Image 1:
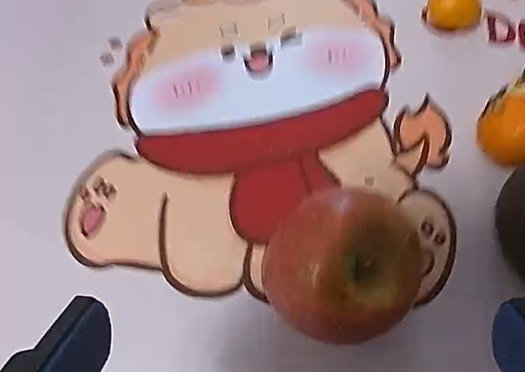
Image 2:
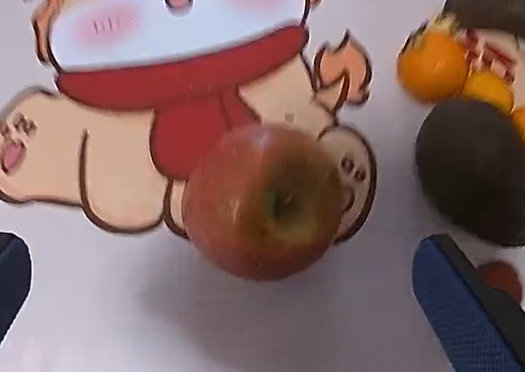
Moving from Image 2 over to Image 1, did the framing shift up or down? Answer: up
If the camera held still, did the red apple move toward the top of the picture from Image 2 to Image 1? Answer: no
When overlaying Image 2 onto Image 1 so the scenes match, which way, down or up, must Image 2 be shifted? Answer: down
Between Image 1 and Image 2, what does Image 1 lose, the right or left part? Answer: right
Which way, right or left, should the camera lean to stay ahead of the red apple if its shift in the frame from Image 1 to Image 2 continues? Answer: left
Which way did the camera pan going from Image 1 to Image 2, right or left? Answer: right
